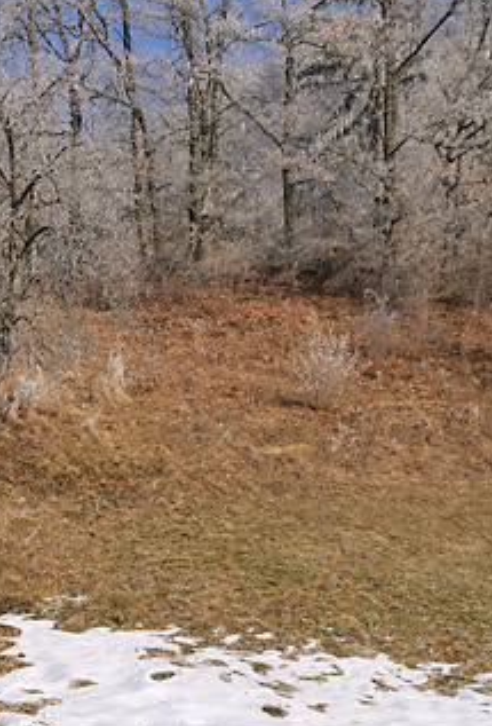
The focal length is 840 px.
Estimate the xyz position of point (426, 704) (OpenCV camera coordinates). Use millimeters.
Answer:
(1523, 2886, 6947)

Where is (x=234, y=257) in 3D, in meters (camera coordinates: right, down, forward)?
(-0.34, -2.72, 22.50)

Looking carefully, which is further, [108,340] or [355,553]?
[108,340]

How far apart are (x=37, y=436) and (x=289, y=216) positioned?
1212cm

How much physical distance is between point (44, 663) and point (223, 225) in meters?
17.8

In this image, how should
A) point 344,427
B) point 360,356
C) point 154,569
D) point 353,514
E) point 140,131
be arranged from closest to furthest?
1. point 154,569
2. point 353,514
3. point 344,427
4. point 360,356
5. point 140,131

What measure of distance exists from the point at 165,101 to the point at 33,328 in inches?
468

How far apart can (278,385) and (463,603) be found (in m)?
8.20

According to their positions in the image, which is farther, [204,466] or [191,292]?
[191,292]

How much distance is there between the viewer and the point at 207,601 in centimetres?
893

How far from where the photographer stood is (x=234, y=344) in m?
19.1

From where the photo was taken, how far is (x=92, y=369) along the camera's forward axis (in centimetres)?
1612

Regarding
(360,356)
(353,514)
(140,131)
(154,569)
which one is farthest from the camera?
(140,131)

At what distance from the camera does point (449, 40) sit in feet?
80.1

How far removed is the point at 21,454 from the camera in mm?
13094

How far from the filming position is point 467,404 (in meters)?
17.4

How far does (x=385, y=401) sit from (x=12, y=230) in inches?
321

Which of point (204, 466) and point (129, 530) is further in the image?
point (204, 466)

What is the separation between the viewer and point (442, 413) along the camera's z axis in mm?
17004

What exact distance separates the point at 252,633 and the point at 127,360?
32.7 ft

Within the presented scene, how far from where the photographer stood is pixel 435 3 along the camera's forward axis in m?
24.4

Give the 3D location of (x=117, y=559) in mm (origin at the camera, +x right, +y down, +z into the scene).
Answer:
(-1561, 2406, 9926)

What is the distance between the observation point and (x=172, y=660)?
7.26 m
